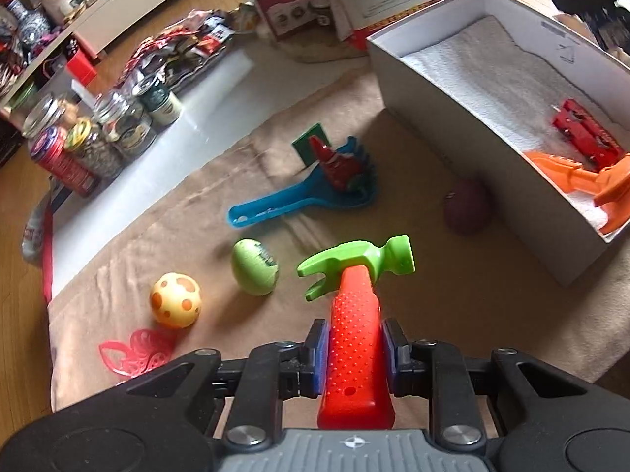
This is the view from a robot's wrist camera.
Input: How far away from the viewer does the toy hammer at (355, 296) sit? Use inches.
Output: about 6 inches
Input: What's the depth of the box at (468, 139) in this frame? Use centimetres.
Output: about 32 centimetres
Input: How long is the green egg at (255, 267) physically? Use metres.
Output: about 0.06 metres
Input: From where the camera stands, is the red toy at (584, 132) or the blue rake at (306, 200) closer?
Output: the red toy
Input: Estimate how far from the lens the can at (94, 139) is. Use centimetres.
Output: about 50 centimetres
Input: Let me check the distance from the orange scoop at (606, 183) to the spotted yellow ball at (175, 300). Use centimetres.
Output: about 42 centimetres
